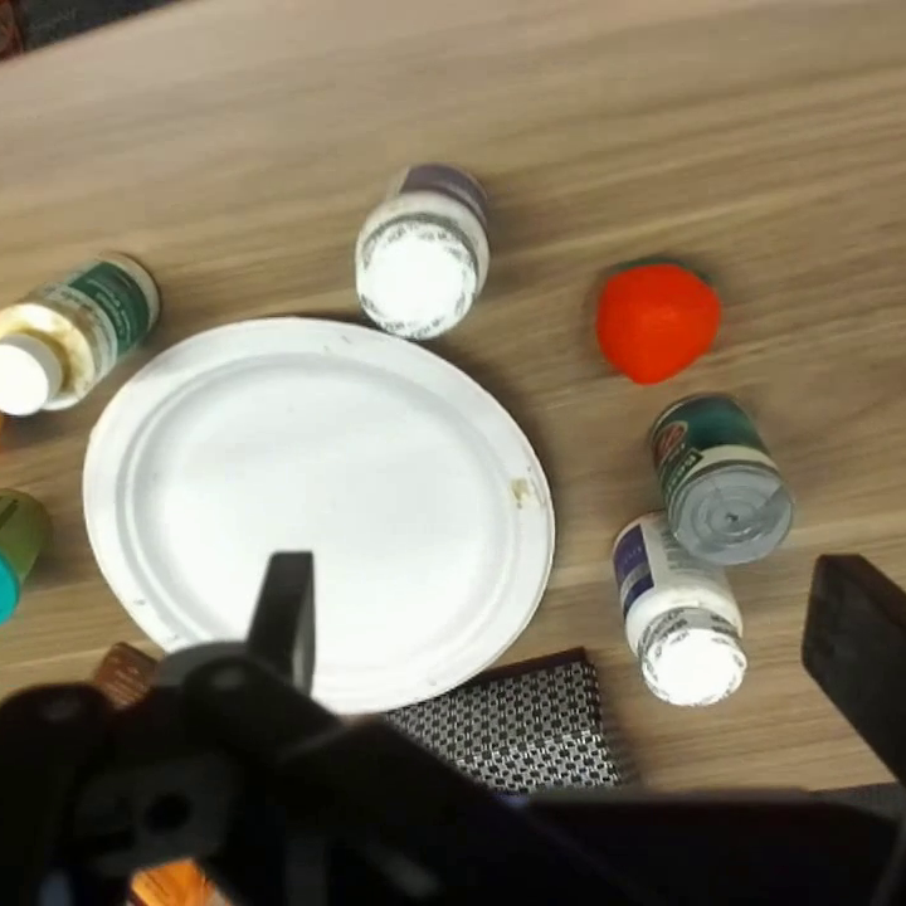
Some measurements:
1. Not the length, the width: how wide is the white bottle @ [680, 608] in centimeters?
Approximately 4.5 centimetres.
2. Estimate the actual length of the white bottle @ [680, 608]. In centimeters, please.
8.8 centimetres or so.
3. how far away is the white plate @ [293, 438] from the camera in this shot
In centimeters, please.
Around 42.6 centimetres.
